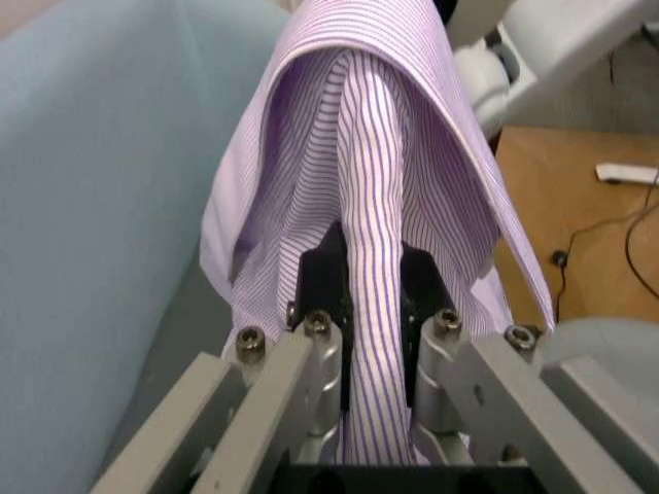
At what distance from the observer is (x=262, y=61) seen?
68.1cm

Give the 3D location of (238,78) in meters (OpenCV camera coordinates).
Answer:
(-0.187, -0.271, 0.708)

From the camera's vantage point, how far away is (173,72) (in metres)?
0.651

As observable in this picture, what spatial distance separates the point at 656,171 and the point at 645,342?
2.729 ft

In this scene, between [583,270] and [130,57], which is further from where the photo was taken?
[583,270]

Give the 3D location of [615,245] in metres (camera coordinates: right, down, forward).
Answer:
(0.934, -0.008, 1.069)

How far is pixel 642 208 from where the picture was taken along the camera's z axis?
3.698ft

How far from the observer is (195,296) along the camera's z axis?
0.678m

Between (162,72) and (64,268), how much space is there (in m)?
0.316

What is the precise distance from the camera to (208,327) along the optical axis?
63.6 cm

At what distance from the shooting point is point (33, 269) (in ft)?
1.410

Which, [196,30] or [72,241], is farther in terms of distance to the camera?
[196,30]

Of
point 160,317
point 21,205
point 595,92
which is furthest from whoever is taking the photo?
point 595,92

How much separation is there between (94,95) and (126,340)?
0.995 feet

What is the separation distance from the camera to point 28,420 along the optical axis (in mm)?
433

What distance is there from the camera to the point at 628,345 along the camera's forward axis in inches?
25.87

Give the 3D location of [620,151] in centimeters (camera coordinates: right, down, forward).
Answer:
(112.9, -28.0, 127.0)

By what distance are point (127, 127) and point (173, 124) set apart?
11.1cm

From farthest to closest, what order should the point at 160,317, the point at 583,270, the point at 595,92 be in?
the point at 595,92 → the point at 583,270 → the point at 160,317

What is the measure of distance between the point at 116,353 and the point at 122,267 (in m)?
0.110

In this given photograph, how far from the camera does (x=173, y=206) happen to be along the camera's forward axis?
0.667 meters

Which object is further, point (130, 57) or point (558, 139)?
point (558, 139)

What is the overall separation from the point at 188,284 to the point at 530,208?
3.744 ft
